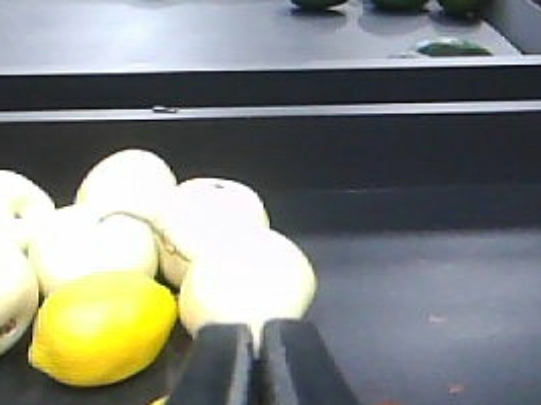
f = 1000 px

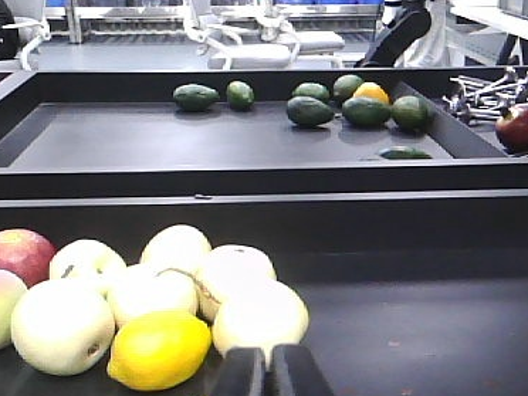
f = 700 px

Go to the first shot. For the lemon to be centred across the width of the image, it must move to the right.
